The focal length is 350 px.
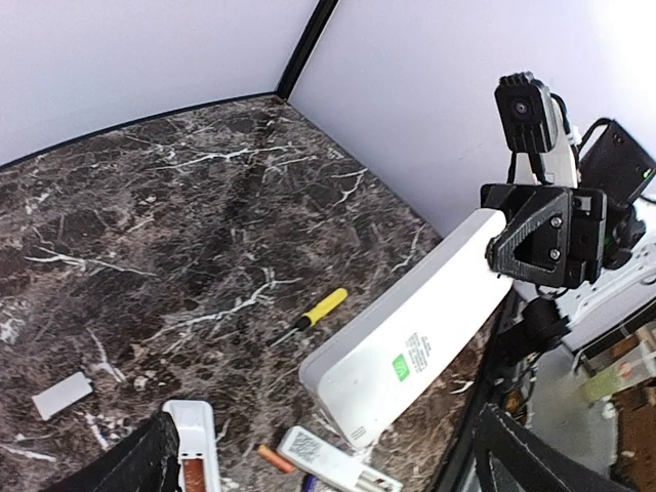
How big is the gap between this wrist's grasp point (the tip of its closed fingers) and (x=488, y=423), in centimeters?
4.5

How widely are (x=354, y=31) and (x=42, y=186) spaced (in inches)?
27.57

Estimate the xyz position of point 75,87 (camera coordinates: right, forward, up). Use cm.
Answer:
(-36.8, 40.5, 24.1)

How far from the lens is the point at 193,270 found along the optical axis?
418 mm

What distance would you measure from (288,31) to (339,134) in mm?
286

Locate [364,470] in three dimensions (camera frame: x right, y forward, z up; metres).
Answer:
(0.049, 0.326, -0.242)

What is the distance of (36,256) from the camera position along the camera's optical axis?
1.054 feet

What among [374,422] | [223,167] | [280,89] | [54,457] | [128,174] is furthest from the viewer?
[280,89]

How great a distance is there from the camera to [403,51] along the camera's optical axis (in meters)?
0.662

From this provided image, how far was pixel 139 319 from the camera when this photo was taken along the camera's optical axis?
0.347m

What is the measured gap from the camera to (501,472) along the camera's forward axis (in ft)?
0.221

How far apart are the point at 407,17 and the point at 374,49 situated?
108mm

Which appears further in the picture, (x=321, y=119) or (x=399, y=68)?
(x=321, y=119)

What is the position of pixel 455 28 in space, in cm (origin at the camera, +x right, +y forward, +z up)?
(27.4, 57.7, 44.1)

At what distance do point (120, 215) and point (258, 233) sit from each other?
19.8 centimetres

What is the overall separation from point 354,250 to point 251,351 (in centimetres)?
25.3

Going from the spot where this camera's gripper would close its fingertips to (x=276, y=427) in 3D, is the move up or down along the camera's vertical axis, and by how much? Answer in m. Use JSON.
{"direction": "down", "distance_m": 0.139}

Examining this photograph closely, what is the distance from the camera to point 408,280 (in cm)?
16.0

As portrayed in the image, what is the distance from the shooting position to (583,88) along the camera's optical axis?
0.479 metres

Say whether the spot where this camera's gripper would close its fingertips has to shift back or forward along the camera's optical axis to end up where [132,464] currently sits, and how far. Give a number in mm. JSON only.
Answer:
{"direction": "back", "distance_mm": 31}

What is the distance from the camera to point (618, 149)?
0.643ft

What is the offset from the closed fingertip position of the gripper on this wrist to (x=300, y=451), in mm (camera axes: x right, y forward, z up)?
(-21, 223, -153)

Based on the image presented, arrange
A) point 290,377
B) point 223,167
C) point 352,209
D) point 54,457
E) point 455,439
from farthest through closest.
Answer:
point 352,209
point 223,167
point 455,439
point 290,377
point 54,457

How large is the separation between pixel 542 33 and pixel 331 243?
0.566m

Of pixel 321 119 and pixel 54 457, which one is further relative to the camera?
pixel 321 119

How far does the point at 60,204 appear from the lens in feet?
1.233

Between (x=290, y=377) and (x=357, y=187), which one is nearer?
(x=290, y=377)
